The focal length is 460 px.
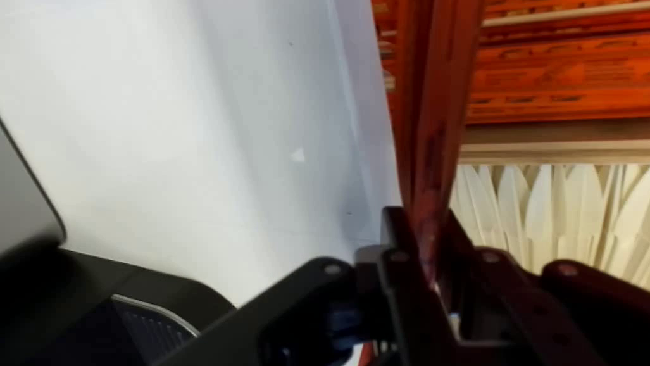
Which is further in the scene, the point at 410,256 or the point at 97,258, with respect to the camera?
the point at 97,258

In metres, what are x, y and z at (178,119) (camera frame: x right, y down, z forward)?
(-0.096, -0.042, 0.307)

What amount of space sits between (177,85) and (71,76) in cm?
10.8

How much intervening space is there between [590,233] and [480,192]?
78mm

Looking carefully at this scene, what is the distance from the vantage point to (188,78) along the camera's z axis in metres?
0.284

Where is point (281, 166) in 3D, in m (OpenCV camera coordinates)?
(-0.026, -0.010, 0.281)

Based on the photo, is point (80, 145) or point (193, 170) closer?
point (193, 170)

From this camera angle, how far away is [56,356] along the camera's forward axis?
37.7cm

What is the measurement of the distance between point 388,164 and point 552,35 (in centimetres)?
12.7

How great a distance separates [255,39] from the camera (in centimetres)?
24.6

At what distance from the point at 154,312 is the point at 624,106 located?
14.27 inches

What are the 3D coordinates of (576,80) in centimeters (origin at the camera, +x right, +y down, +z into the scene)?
(15.0, -6.1, 27.6)

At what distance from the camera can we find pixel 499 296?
0.333 ft

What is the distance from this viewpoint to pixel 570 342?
3.36 inches

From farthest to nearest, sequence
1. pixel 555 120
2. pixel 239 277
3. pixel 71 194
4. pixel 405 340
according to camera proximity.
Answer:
pixel 71 194 > pixel 239 277 > pixel 555 120 > pixel 405 340

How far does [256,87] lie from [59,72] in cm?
18.5

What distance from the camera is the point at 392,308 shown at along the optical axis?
0.318 feet

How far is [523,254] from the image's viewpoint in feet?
1.152

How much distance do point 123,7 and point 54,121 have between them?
0.504 feet

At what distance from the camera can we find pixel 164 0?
0.264m

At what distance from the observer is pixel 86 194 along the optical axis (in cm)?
42.1

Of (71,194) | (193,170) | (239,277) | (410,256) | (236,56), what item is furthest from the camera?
(71,194)

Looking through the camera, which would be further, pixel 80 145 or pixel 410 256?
pixel 80 145
